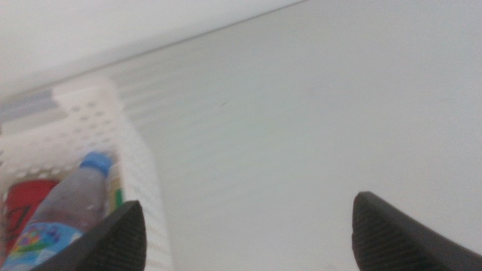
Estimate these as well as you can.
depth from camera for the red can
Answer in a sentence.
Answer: The camera is separated from the red can by 14.4 inches.
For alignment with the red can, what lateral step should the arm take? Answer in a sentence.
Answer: The lateral offset of the red can from the gripper fingertips is 9.1 inches to the left.
